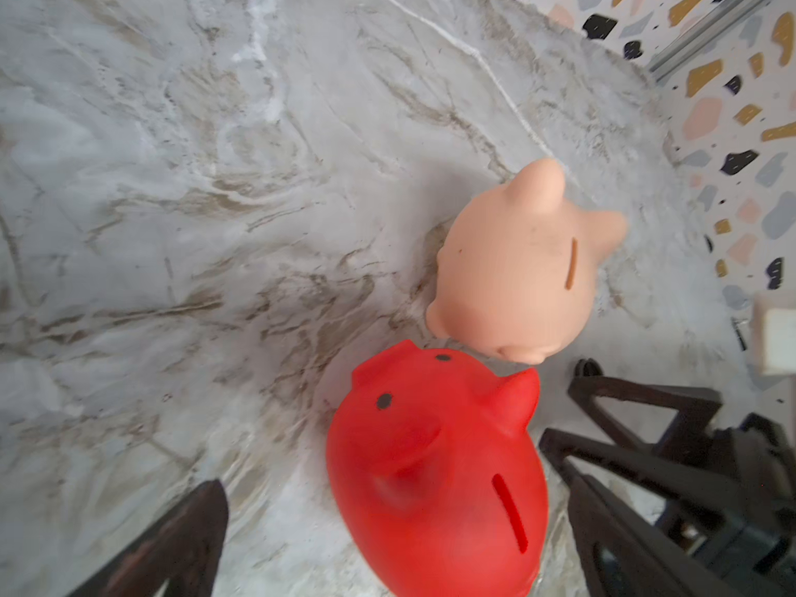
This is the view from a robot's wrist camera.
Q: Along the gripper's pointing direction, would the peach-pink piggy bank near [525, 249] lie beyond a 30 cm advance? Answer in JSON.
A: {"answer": false}
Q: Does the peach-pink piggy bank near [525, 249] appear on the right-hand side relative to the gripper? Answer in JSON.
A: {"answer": true}
